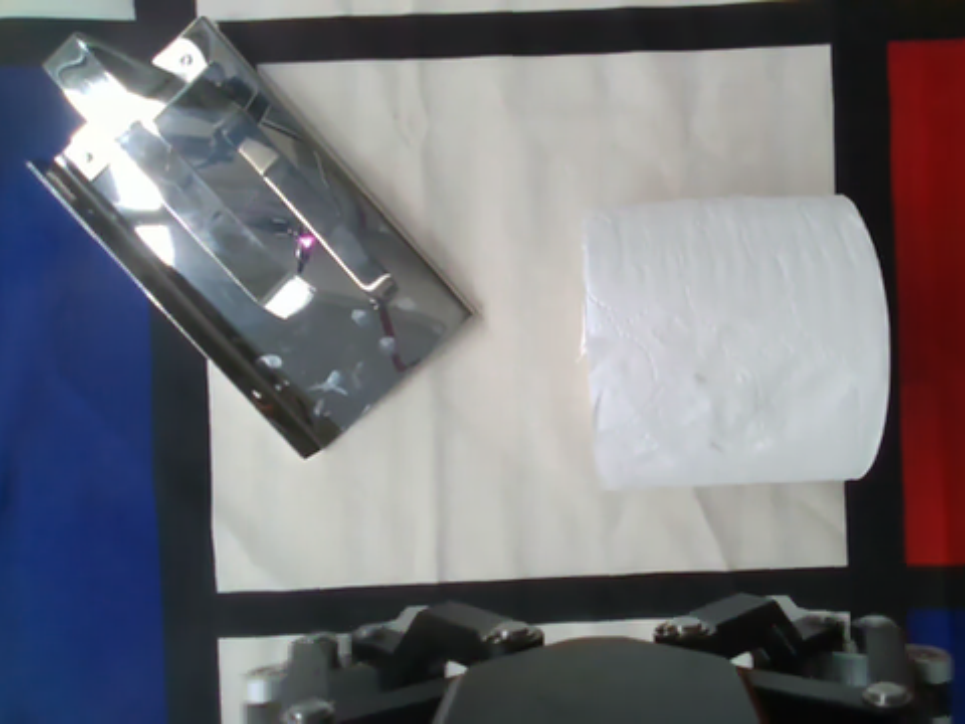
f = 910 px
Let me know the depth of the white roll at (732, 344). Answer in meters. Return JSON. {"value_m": 0.323}
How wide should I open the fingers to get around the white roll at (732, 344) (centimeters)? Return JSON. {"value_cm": 10.9}
